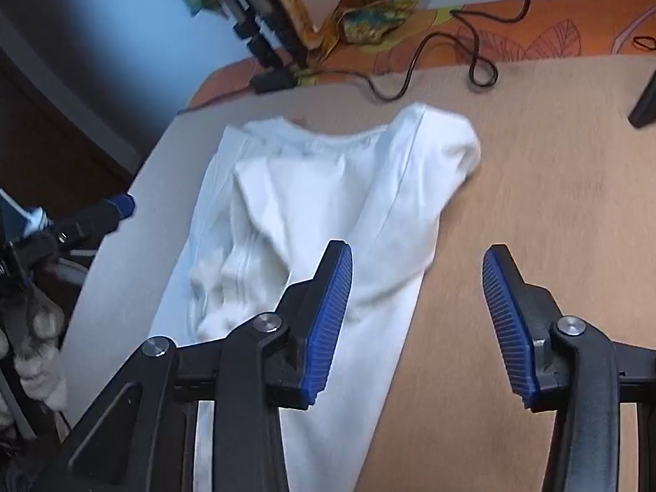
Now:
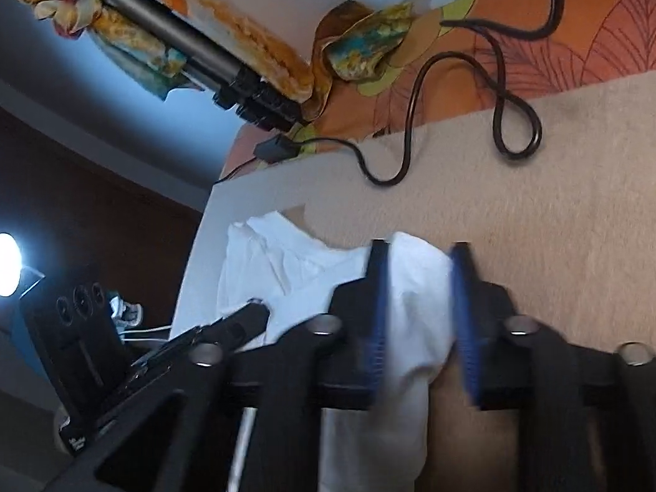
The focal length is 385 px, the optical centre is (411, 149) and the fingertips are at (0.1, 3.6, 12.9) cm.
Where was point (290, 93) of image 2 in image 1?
[304, 39]
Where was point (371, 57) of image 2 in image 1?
[379, 28]
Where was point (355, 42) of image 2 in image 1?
[366, 16]
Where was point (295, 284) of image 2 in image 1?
[292, 165]
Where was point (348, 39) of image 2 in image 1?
[362, 13]
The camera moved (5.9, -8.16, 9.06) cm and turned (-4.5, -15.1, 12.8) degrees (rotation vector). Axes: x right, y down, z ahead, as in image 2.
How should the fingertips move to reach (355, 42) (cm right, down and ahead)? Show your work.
Match in image 1: (366, 16)
Lens distortion: small
With the camera's turn undone = (366, 16) rotated by (4.5, 15.1, -12.8) degrees = (435, -15)
Disparity in x = 435 - 355 = 80 px
Pixels from centre = 435 - 411 = 24 px
Depth = (focal length * move right - pixels from centre * move ahead) / disparity = (385 * 5.9 - 24 * 9.06) / 80 = (2271.5 - 217.44) / 80 = 2054.06 / 80 = 25.7 cm
Right of the camera ~ -3.9 cm
Down from the camera ~ -7.3 cm
From the fingertips = (right, down, depth) - fingertips = (-3.9, -7.3, 25.7) - (0.1, 3.6, 12.9) = (-4.0, -10.9, 12.8) cm
If I closed now, would that point be between the fingertips? no
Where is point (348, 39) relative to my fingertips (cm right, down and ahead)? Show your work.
Match in image 1: (362, 13)
Lens distortion: small
With the camera's turn undone = (362, 13) rotated by (4.5, 15.1, -12.8) degrees = (430, -17)
Disparity in x = 430 - 348 = 82 px
Pixels from centre = 430 - 411 = 19 px
Depth = (focal length * move right - pixels from centre * move ahead) / disparity = (385 * 5.9 - 19 * 9.06) / 82 = (2271.5 - 172.14) / 82 = 2099.36 / 82 = 25.6 cm
Right of the camera ~ -4.4 cm
Down from the camera ~ -7.6 cm
From the fingertips = (right, down, depth) - fingertips = (-4.4, -7.6, 25.6) - (0.1, 3.6, 12.9) = (-4.5, -11.2, 12.7) cm
If I closed now, would that point be between the fingertips? no
